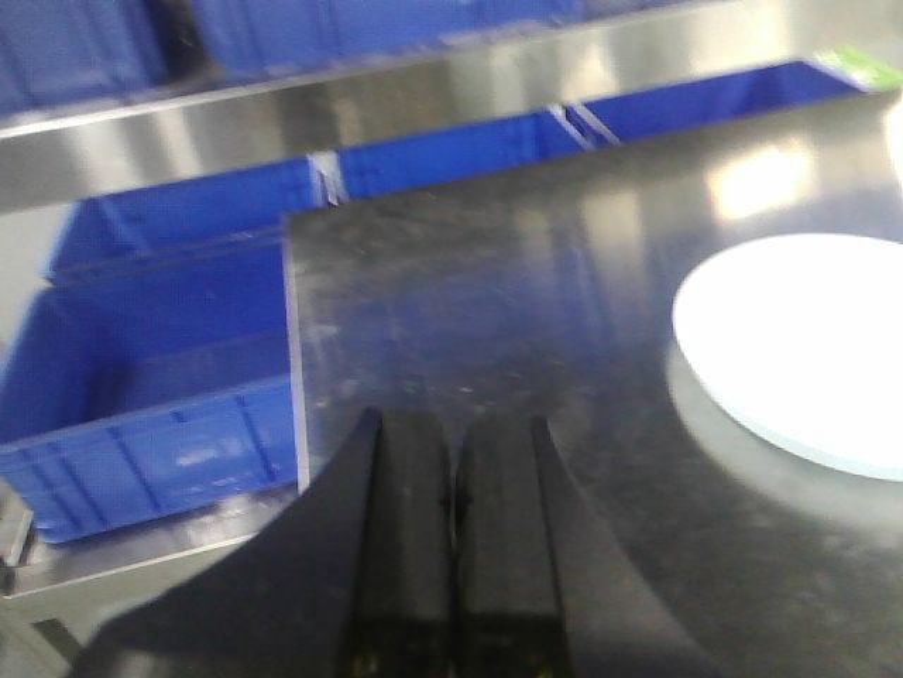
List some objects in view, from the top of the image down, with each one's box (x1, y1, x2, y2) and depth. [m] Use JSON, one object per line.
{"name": "blue plastic crate", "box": [0, 0, 174, 114], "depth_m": 0.531}
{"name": "blue plastic crate", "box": [45, 158, 323, 284], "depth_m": 1.385}
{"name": "white plate", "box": [673, 234, 903, 480], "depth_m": 0.395}
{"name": "blue plastic crate", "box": [0, 244, 296, 542], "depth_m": 1.106}

